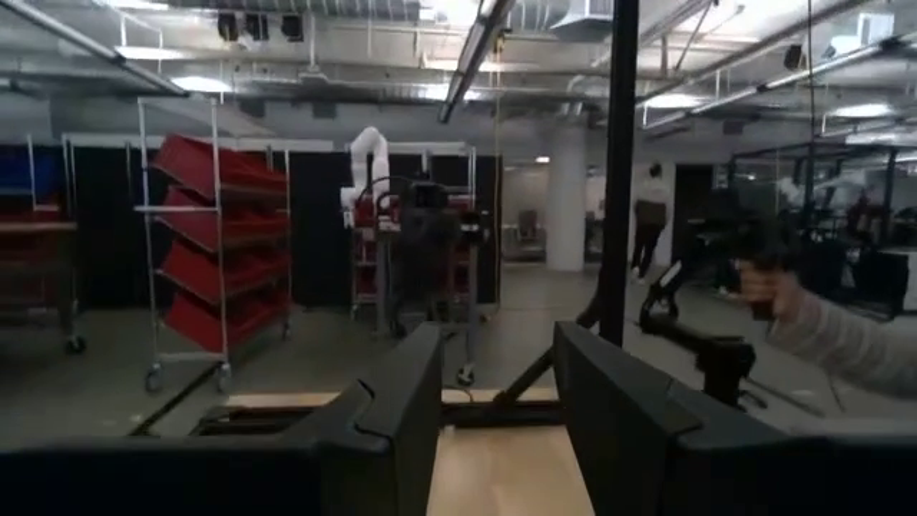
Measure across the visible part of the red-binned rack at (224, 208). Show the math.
Real span ≈ 142.4 cm
Opposite edges: (217, 147), (219, 387)
Apparent span = √((219 − 217)² + (387 − 147)²) = 240 px
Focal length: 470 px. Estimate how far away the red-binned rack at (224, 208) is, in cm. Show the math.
Distance = focal length × real span ÷ apparent span = 470 × 142.4 ÷ 240 = 278.9 cm
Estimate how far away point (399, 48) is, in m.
4.359
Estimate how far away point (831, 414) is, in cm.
262.7
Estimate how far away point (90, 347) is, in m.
3.390
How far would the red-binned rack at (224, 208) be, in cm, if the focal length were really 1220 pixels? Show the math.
Distance = focal length × real span ÷ apparent span = 1220 × 142.4 ÷ 240 = 723.9 cm
